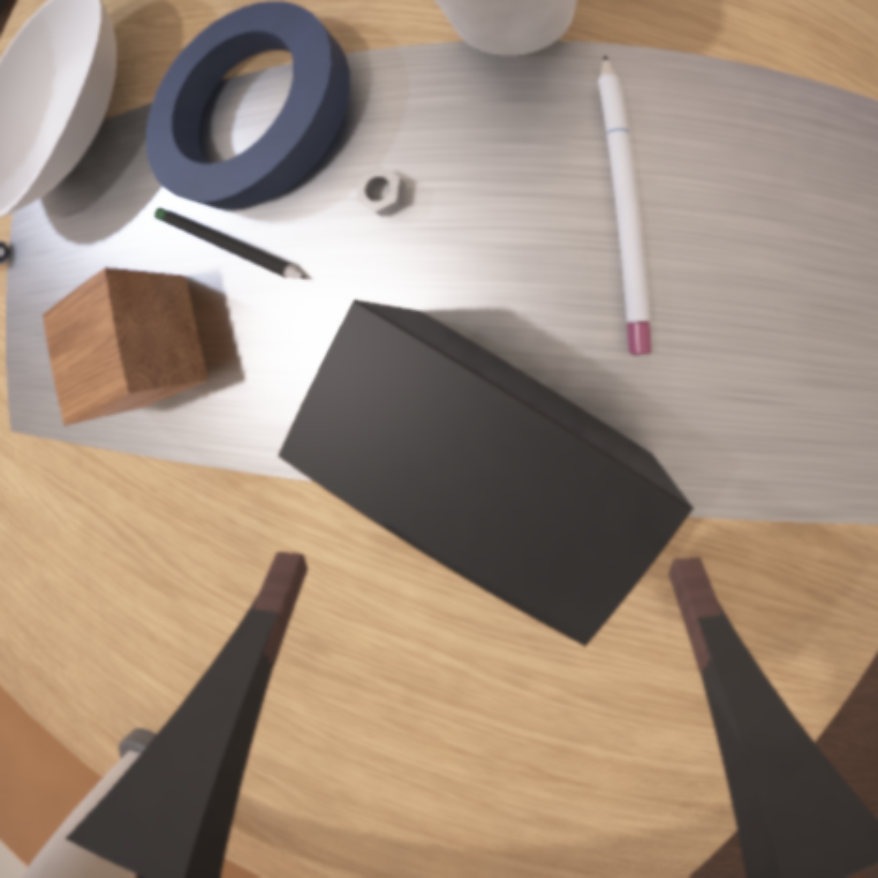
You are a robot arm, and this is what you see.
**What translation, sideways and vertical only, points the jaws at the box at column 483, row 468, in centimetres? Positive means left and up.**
+0.2, +1.3

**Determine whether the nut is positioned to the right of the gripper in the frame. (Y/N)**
N

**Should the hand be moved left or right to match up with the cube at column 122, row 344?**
left

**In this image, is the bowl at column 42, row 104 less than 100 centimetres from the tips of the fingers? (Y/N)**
Y

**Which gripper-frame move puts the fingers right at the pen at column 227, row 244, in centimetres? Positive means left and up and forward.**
+13.1, +6.6, +13.9

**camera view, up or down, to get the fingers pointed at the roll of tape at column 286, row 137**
up

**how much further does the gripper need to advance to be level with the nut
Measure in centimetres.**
14.1

